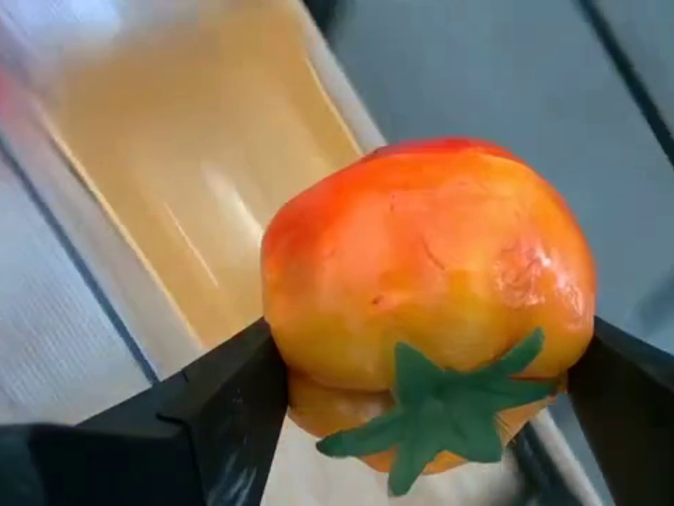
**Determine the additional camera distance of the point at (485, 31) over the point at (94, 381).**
Roughly 105.2 cm.

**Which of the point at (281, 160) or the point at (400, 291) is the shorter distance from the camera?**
The point at (400, 291).

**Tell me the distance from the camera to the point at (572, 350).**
Roughly 8.0 cm.

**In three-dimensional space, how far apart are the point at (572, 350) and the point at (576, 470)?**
Roughly 31.7 cm.

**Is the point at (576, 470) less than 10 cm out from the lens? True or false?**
False.

